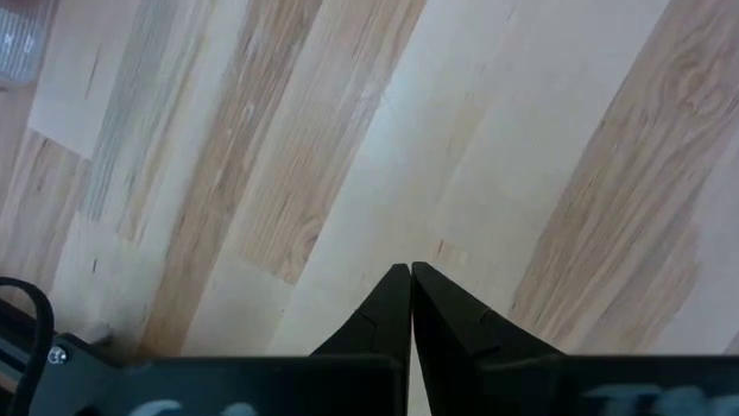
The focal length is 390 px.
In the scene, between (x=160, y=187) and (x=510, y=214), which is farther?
(x=160, y=187)

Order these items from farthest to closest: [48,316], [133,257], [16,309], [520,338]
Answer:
[16,309], [133,257], [48,316], [520,338]

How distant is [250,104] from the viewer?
18.7 centimetres

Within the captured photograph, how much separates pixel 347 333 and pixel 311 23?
6.10 inches

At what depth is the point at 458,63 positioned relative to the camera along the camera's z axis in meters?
0.166

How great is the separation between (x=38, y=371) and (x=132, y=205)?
3.41 inches

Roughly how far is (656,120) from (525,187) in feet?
0.185

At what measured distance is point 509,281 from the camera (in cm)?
17.2

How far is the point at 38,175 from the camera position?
0.216 meters

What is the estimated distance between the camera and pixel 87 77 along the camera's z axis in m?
0.203

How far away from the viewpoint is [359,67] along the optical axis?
174mm

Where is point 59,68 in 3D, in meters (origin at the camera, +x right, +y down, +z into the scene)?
(-0.165, -0.074, 0.206)

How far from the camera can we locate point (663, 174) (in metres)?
0.155

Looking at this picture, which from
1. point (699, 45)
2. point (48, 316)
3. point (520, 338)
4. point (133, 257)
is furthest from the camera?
point (133, 257)

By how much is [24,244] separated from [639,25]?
0.331 meters

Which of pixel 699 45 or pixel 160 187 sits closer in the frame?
pixel 699 45

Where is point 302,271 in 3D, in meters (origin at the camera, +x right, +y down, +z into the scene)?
(-0.033, 0.032, 0.191)

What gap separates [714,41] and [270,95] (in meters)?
0.185

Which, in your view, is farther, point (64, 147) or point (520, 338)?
point (64, 147)

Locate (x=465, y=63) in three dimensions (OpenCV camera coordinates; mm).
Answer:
(41, -62, 165)

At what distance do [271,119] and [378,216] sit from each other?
69 mm

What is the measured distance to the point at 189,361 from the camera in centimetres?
3.5

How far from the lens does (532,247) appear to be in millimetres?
168
